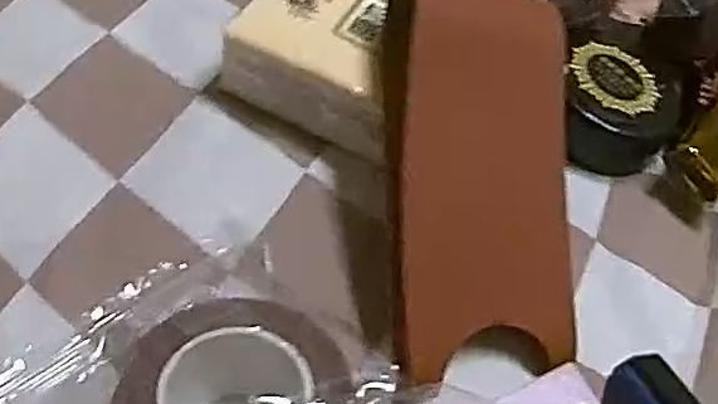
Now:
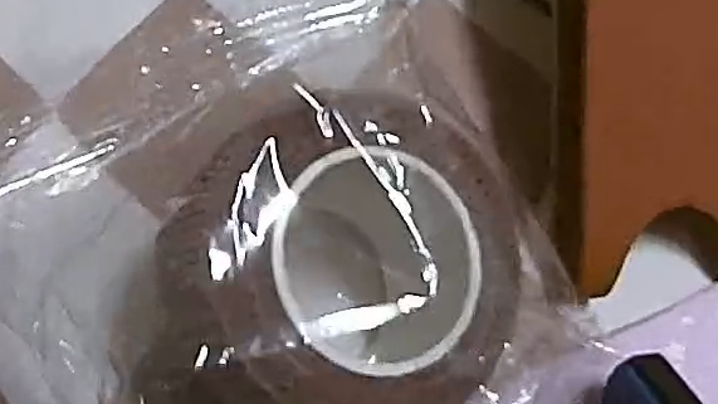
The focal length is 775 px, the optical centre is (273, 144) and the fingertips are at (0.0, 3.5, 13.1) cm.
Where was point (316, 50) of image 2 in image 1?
[215, 230]
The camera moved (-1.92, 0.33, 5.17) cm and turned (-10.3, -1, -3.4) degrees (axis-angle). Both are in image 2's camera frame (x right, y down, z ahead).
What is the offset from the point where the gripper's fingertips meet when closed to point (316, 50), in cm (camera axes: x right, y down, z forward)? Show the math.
Match in image 1: (215, 230)
Lens distortion: small
Corrected for the turn = (215, 230) rotated by (10.3, 1, 3.4) degrees = (228, 87)
Parallax in x = 228 - 316 = -88 px
Pixels from centre = 228 - 273 = -45 px
Depth = (focal length * move right - pixels from centre * move ahead) / parallax = (775 * (-1.92) - (-45) * 5.17) / (-88) = (-1488 - (-232.65)) / (-88) = -1255.35 / (-88) = 14.3 cm
Right of the camera = (x - centre x) * depth / focal length = (316 - 273) * 14.3 / 775 = 0.8 cm
Down from the camera = (y - centre y) * depth / focal length = (50 - 144) * 14.3 / 775 = -1.7 cm
From the fingertips = (right, down, depth) - fingertips = (0.8, -1.7, 14.3) - (0.0, 3.5, 13.1) = (0.8, -5.2, 1.2) cm
If I closed now, would that point be between the fingertips? no
